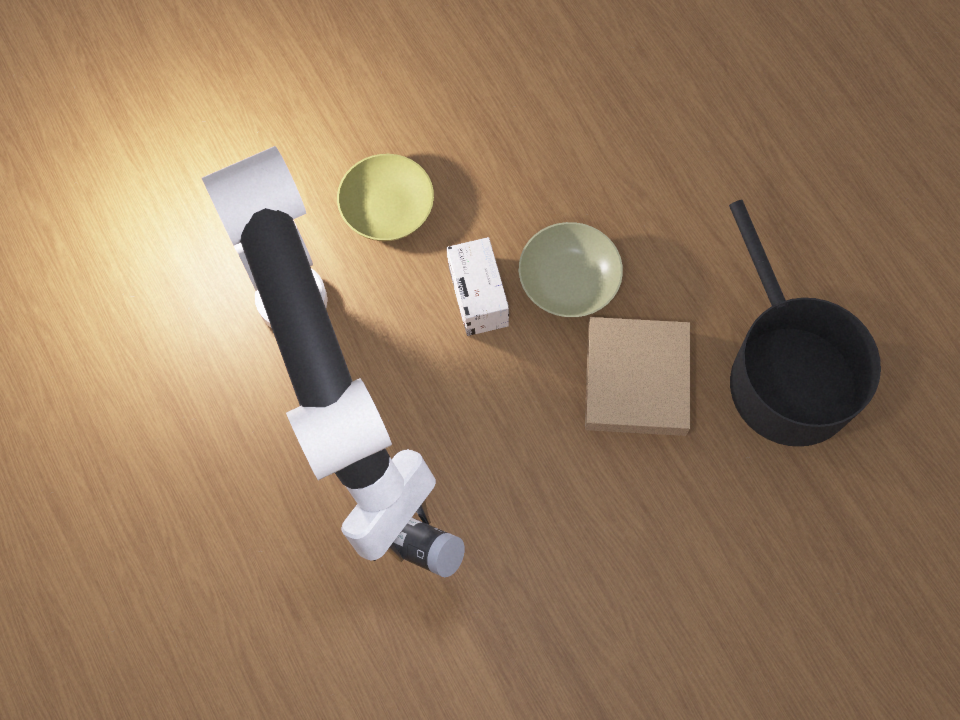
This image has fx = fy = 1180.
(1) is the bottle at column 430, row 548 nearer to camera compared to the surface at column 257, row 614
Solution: Yes.
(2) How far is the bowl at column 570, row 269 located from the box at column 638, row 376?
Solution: 0.22 m.
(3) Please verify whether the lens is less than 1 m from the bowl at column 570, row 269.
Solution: No.
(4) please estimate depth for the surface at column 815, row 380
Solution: 1.83 m.
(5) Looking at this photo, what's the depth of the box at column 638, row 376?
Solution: 1.80 m.
